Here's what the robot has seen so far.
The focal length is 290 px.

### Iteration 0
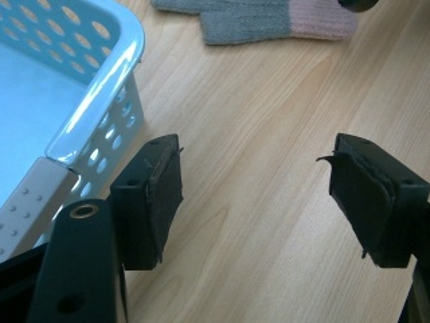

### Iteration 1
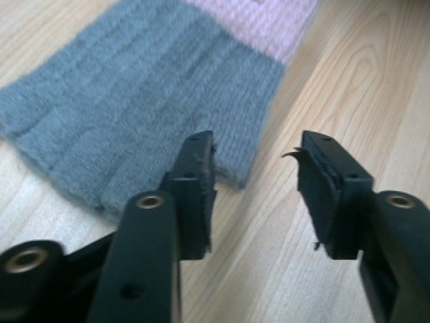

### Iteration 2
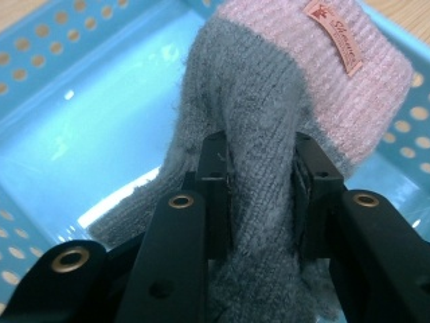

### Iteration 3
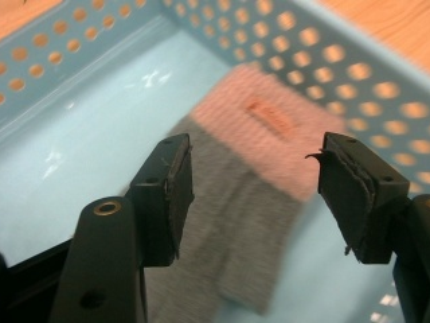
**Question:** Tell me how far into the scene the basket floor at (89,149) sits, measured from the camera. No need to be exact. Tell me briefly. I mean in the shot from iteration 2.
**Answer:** Depth: 21 centimetres.

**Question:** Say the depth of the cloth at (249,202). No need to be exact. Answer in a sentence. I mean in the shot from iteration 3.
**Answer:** I'd estimate 17 centimetres.

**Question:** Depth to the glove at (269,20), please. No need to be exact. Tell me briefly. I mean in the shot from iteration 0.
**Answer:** About 22 centimetres from the camera.

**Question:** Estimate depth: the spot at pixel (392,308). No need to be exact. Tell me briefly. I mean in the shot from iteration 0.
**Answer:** 17 centimetres.

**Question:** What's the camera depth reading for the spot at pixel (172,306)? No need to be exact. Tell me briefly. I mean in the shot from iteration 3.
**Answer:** Estimated at 16 centimetres.

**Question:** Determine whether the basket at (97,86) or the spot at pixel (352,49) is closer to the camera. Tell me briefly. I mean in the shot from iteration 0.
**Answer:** Going with the basket at (97,86).

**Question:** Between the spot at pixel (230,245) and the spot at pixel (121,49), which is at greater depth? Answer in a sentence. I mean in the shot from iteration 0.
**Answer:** The spot at pixel (230,245) is further away.

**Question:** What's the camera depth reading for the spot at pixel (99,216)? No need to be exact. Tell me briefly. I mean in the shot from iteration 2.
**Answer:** Looks like 19 centimetres.

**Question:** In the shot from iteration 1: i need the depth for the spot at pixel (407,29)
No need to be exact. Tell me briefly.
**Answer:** Around 20 centimetres.

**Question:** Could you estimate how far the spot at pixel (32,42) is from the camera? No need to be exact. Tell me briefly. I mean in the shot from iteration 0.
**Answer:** Somewhere near 18 centimetres.

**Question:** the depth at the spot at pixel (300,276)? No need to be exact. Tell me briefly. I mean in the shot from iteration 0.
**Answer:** Close to 17 centimetres.

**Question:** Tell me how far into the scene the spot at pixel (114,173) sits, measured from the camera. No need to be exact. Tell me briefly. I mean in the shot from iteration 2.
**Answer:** Looks like 20 centimetres.

